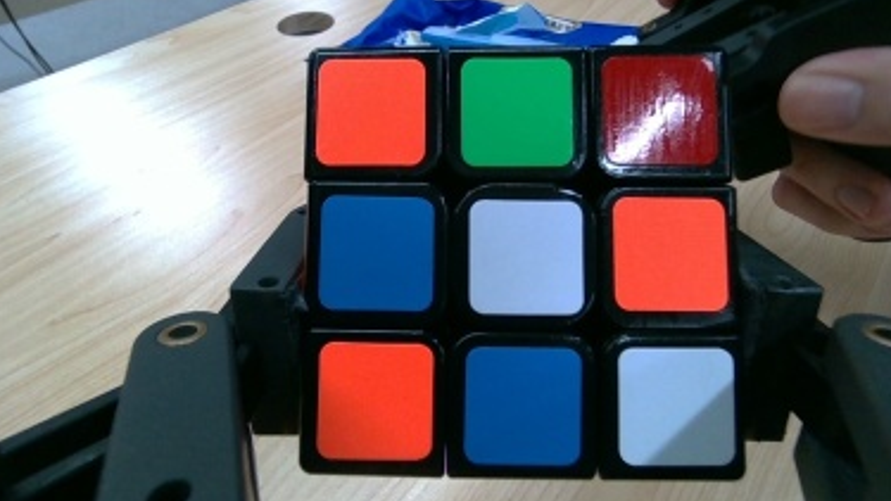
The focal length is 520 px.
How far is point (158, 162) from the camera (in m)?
0.313
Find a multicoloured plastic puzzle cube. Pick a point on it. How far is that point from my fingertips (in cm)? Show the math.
Where the fingertips would meet: at (489, 234), depth ≈ 11.2 cm
Multicoloured plastic puzzle cube: at (523, 350), depth ≈ 7.5 cm
Ahead = object depth - fingertip depth = 7.5 - 11.2 = -3.7 cm
Right of the fingertips ≈ 0.2 cm
Down from the fingertips ≈ 1.6 cm
Distance = √(ahead² + right² + down²) = √((-3.7)² + 0.2² + 1.6²) = 4.0 cm
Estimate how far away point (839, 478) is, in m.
0.063
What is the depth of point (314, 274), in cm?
7.7
